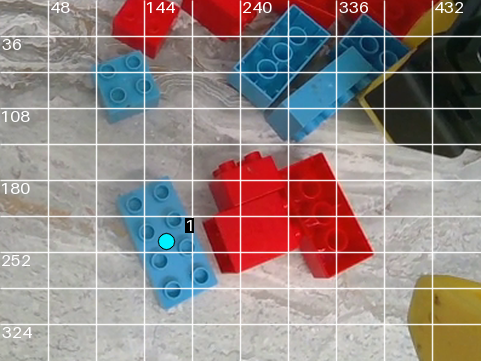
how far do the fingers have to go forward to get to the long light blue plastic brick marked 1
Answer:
The approach depth from the fingertips to the long light blue plastic brick marked 1 is about 13 centimeters.
